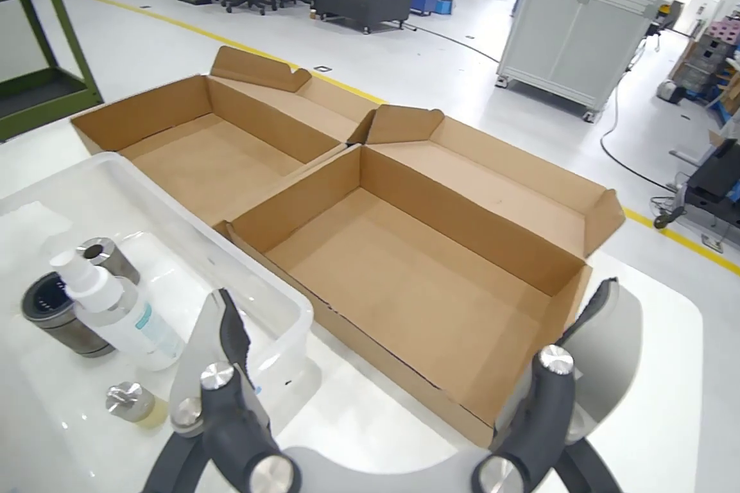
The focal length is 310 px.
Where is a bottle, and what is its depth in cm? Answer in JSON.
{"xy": [112, 306], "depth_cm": 20.3}
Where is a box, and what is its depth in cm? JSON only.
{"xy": [218, 139], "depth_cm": 49.1}
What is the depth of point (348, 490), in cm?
5.7
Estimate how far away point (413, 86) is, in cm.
223.8
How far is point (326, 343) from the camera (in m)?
0.306
